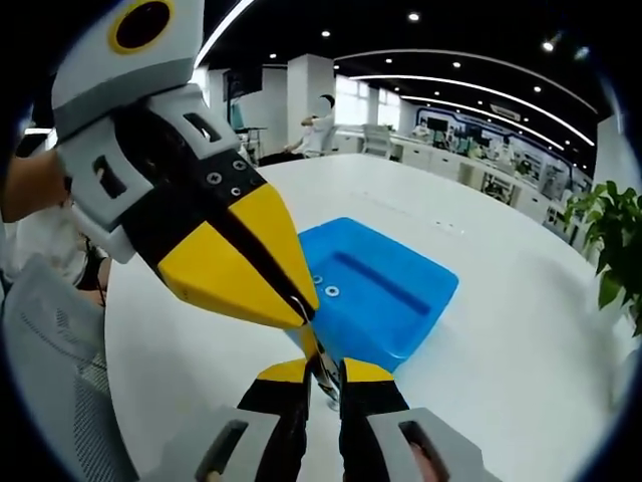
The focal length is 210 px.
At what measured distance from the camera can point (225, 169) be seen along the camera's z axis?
2.66 inches

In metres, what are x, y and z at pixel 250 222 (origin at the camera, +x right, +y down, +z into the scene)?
(-0.024, -0.011, 0.065)

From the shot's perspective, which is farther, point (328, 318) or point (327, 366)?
point (328, 318)

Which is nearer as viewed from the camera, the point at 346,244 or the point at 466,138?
the point at 346,244

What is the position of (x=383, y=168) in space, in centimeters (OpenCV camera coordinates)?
(24.3, -35.4, 78.9)

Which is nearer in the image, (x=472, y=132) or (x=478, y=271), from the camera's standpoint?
(x=478, y=271)

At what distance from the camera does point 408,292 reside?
0.23 metres

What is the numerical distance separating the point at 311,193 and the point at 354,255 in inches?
10.94

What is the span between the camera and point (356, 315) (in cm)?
21.1

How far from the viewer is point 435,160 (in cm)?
202.1

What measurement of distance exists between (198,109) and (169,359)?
0.21 meters

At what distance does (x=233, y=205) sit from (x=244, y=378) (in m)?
0.15

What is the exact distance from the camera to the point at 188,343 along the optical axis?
169 millimetres

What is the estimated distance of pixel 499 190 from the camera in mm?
3035

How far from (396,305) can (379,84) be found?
615.4 centimetres

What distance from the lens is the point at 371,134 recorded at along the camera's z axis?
2424 millimetres

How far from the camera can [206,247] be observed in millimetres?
54
